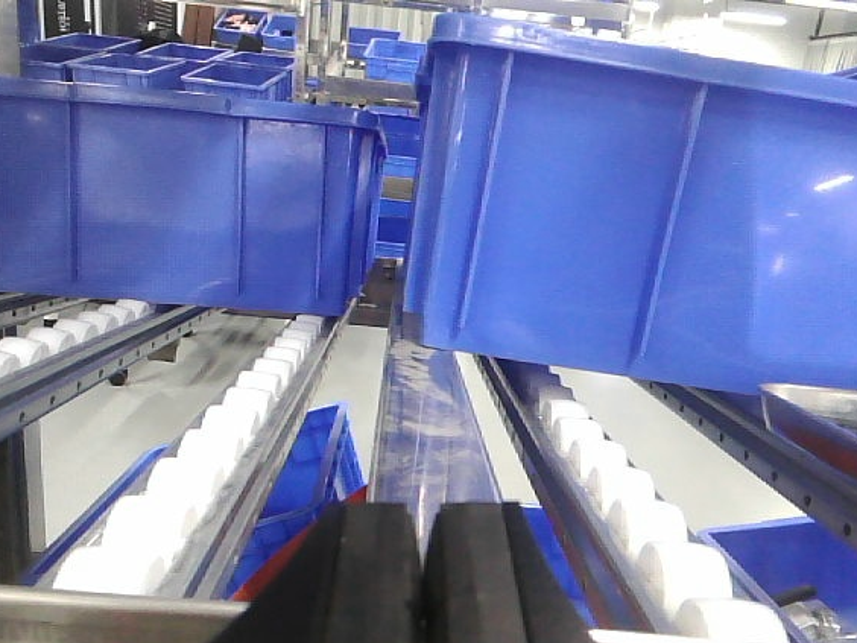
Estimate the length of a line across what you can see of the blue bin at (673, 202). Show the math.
Real span ≈ 17.8 cm
Endpoints: (647, 377), (695, 55)
Span in the image = √((695 - 647)² + (377 - 55)²) = 326 px
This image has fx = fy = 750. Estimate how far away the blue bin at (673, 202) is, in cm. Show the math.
Distance = focal length × real span / span in the image = 750 × 17.8 / 326 = 41.0 cm
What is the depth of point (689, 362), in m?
0.45
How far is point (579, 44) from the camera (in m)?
0.37
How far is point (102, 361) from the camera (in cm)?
53.3
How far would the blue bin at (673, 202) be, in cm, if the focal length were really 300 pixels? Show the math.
Distance = focal length × real span / span in the image = 300 × 17.8 / 326 = 16.4 cm
